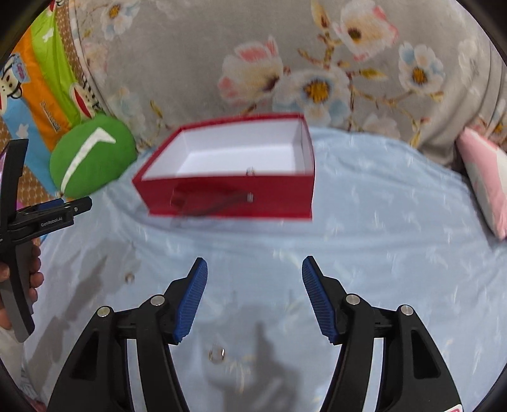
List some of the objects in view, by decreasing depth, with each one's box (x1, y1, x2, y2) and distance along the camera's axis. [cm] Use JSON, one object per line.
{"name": "red box", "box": [132, 114, 315, 219], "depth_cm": 43.9}
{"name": "small metal ring", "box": [125, 272, 135, 284], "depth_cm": 25.8}
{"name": "small metal ring", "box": [209, 344, 225, 364], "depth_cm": 17.1}

